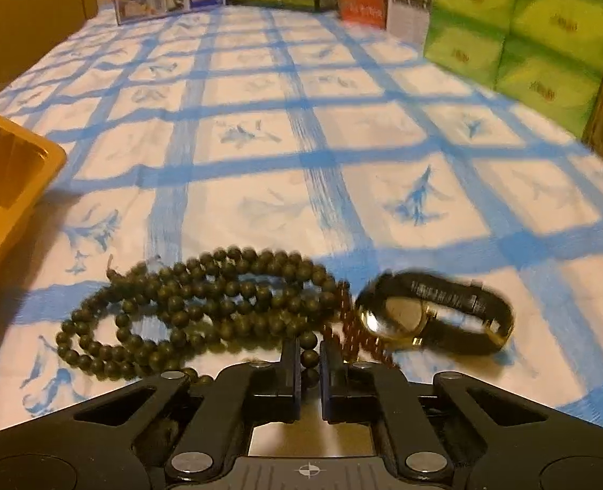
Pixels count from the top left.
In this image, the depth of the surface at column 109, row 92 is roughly 44.8 cm.
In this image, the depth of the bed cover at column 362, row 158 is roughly 30.6 cm.
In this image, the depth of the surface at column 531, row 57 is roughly 36.8 cm.
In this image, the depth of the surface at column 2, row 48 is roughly 145.2 cm.
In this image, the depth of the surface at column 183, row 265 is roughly 21.7 cm.
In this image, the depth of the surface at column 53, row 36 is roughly 150.2 cm.
